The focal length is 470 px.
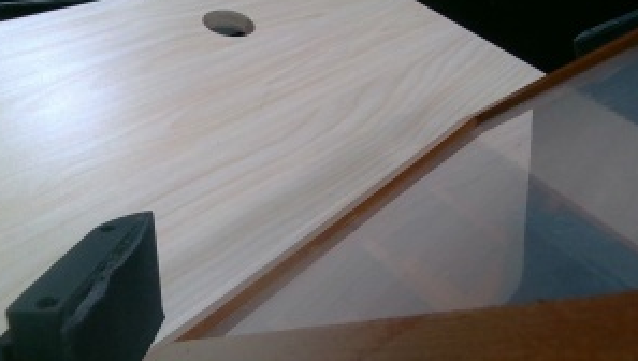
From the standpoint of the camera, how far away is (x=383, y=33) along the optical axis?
0.504m

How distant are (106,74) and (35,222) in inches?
5.78

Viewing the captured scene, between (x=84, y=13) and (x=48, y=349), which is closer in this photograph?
(x=48, y=349)

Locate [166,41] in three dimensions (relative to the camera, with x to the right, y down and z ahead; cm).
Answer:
(-13.2, -11.9, 39.8)

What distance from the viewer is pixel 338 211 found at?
12.14 inches

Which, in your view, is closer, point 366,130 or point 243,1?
point 366,130

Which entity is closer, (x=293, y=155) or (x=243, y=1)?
(x=293, y=155)

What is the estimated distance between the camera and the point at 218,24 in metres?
0.444

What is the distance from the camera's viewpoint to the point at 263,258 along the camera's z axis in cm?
26.7

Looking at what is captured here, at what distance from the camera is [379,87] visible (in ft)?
1.402

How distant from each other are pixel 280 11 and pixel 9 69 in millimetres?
260

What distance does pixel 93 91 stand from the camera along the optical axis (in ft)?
1.090

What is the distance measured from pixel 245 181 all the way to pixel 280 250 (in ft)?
0.188

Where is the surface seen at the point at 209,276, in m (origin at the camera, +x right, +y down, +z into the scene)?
(-0.061, 0.053, 0.251)

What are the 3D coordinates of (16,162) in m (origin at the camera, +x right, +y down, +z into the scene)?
(-0.185, -0.011, 0.270)

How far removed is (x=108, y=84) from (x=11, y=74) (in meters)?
0.067

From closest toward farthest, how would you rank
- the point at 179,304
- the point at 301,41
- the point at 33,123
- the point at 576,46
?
the point at 179,304 → the point at 576,46 → the point at 33,123 → the point at 301,41

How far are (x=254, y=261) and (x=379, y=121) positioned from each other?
179 mm

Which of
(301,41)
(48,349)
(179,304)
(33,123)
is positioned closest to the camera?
(48,349)

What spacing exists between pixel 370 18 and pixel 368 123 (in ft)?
0.620

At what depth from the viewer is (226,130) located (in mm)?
338

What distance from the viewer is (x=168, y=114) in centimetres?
33.4

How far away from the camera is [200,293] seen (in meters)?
0.242
